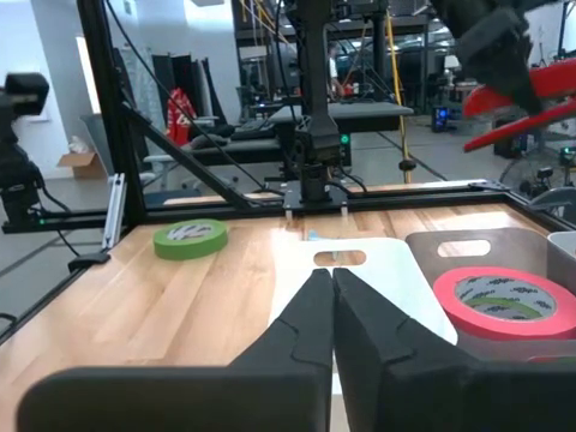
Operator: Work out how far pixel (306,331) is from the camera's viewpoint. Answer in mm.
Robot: about 68 mm
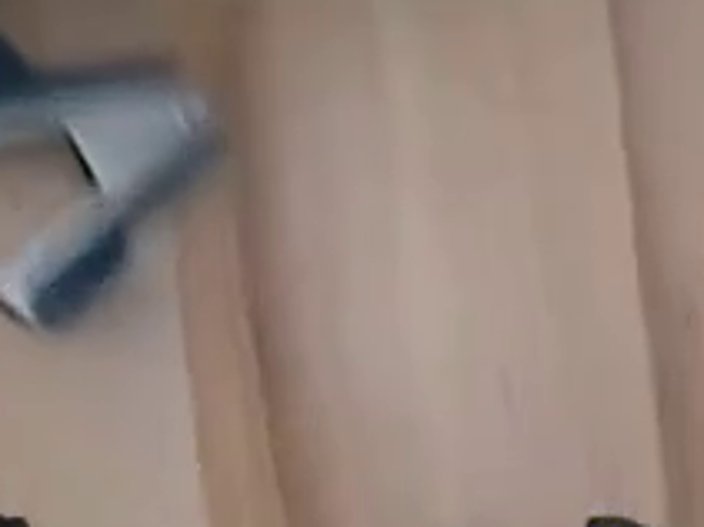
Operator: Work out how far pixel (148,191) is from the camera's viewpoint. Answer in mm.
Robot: about 200 mm
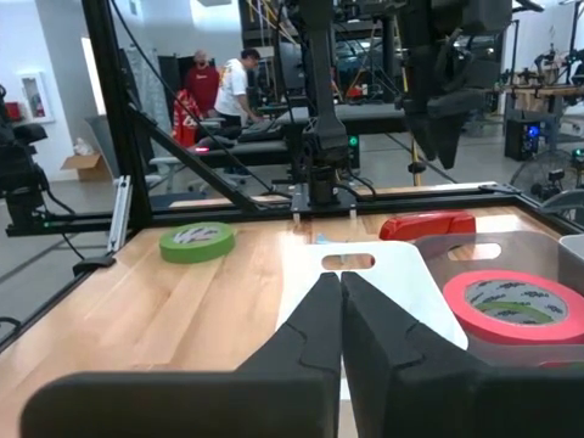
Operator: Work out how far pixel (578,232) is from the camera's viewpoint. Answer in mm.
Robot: about 558 mm
